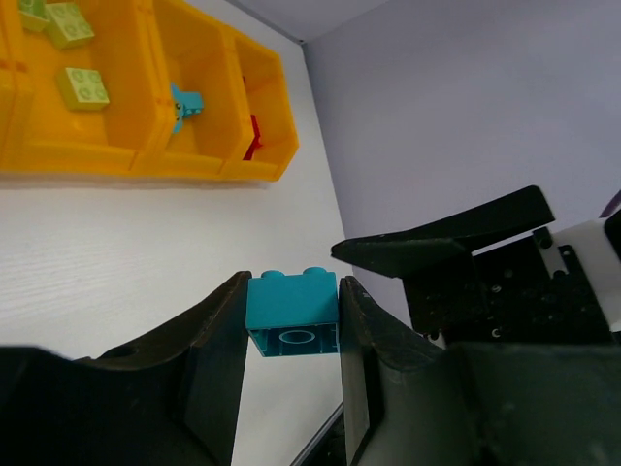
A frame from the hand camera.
For this image, is the orange-yellow tray at (126, 164) less than 20 cm away from the camera? Write 1 for yes and 0 for no.
0
For this image, is the teal-blue brick at (291, 313) less than 5.3 cm away from the camera? Write 1 for yes and 0 for no.
0
For this image, is pixel (406, 342) less than 3 cm away from the camera? Write 1 for yes and 0 for no.
0
For this image, is pixel (457, 83) less than 200 cm away from the camera? Write 1 for yes and 0 for no.
1
For this image, is pixel (611, 290) less than 50 cm away from the camera? Write 1 for yes and 0 for no.
1
For this image, is pixel (232, 171) less than 20 cm away from the camera? Write 1 for yes and 0 for no.
0
